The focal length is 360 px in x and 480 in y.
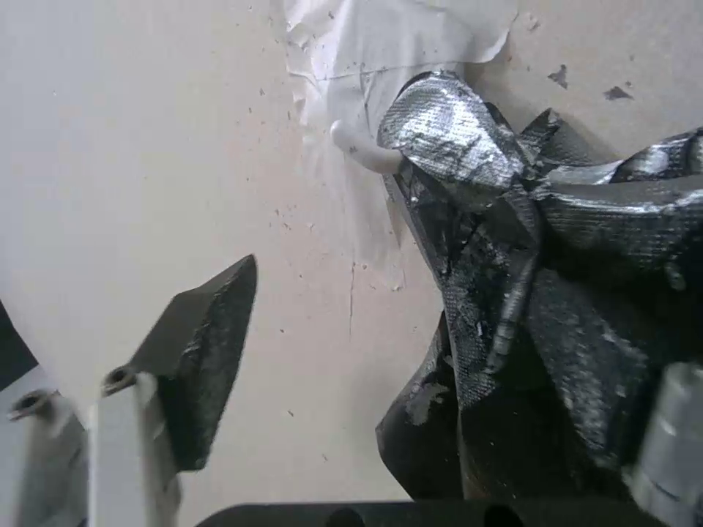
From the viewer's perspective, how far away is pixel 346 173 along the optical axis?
176 millimetres

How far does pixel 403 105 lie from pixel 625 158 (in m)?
0.069

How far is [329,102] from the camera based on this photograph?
0.154 meters

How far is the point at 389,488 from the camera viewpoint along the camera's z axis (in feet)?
0.824

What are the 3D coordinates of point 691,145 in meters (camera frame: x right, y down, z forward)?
(0.086, -0.022, 0.088)

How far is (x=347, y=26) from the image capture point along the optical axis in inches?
5.48

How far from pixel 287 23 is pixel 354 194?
0.224ft

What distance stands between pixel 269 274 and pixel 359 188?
9.7cm

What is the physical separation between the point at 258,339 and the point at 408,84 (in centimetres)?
20.4

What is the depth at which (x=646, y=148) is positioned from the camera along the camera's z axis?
9.5cm

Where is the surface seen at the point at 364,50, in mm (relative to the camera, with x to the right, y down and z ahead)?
(5, -62, 138)

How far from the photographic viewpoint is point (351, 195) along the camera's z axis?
180 millimetres

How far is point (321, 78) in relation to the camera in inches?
6.18

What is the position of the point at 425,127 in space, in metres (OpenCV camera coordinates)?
(0.024, -0.033, 0.116)

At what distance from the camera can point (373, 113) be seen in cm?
14.3

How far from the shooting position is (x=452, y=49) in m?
0.120

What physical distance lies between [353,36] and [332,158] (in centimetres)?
5.0
